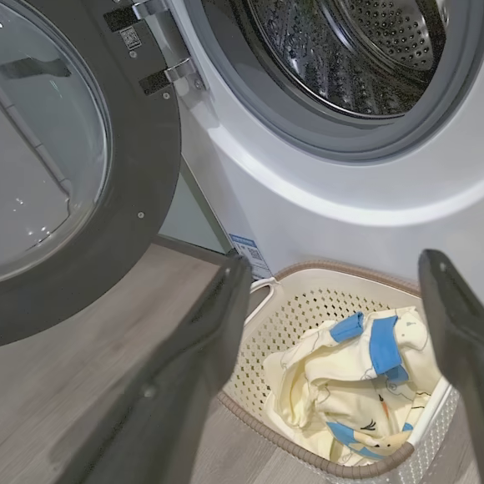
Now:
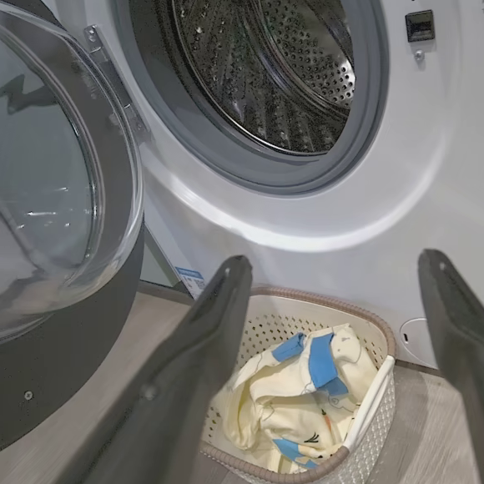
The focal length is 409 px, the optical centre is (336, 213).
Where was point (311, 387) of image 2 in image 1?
[372, 373]
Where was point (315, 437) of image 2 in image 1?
[371, 425]
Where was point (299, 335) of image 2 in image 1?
[359, 315]
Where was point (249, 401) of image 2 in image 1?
[302, 379]
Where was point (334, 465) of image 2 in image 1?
[396, 462]
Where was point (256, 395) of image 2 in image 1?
[312, 376]
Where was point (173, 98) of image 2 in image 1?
[234, 52]
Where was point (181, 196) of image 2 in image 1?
[239, 161]
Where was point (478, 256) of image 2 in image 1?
out of view
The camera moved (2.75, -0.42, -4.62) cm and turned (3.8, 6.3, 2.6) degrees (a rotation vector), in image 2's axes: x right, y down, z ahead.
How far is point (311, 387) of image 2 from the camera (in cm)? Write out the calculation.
Match in image 1: (372, 373)
Lens distortion: small
Corrected for the turn = (372, 373) rotated by (-3.8, -6.3, -2.6) degrees = (335, 403)
Shift in x = 335 - 311 = 24 px
Pixels from centre = 335 - 336 = -1 px
Depth = (focal length * move right - pixels from centre * move ahead) / shift = (409 * 2.75 - (-1) * (-4.62)) / 24 = (1124.75 - 4.62) / 24 = 1120.13 / 24 = 46.7 cm
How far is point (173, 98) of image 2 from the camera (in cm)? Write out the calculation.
Match in image 1: (234, 52)
Lens distortion: small
Corrected for the turn = (234, 52) rotated by (-3.8, -6.3, -2.6) degrees = (181, 83)
Shift in y = 83 - 98 = -15 px
Pixels from centre = 83 - 213 = -130 px
Depth = (focal length * move down - pixels from centre * move ahead) / shift = (409 * (-0.42) - (-130) * (-4.62)) / (-15) = (-171.78 - 600.6) / (-15) = -772.38 / (-15) = 51.5 cm
